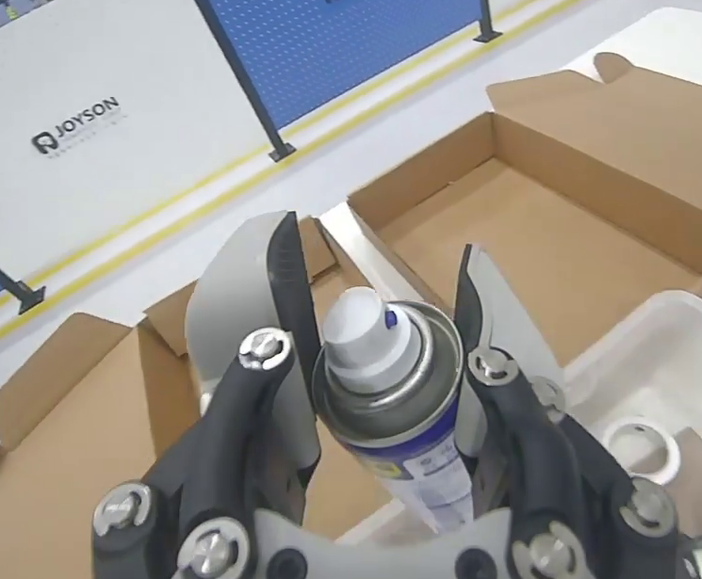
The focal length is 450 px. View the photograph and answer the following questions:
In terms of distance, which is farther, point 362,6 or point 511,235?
point 362,6

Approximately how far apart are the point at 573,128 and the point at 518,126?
0.059m

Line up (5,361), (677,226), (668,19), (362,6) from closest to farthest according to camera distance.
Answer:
(677,226) < (668,19) < (5,361) < (362,6)

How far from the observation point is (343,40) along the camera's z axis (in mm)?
2301

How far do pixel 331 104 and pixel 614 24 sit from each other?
1584 mm

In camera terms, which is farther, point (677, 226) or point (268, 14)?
point (268, 14)

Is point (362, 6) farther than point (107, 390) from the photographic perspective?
Yes

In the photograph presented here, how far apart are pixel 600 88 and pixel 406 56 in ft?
7.290

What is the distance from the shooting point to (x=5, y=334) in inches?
84.15

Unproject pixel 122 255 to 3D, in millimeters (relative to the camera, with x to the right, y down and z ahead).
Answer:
(-1113, -166, 2249)

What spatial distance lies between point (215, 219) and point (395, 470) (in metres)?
2.209

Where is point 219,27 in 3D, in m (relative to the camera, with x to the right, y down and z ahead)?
(-0.619, -1.217, 2.022)

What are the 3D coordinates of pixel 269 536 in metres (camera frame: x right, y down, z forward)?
(-0.012, 0.036, 0.068)

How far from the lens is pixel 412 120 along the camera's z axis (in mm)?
2190

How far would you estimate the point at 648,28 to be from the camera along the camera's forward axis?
2.108 feet

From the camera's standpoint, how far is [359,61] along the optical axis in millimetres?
2410

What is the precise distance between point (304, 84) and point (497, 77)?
1.019 metres

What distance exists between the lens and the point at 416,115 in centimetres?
220.7

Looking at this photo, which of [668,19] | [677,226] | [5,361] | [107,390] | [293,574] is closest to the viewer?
[293,574]

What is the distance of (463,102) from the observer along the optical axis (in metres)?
2.143

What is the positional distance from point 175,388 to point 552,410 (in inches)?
17.15

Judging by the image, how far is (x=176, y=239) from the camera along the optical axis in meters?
2.182

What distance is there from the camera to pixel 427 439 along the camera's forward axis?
0.114m
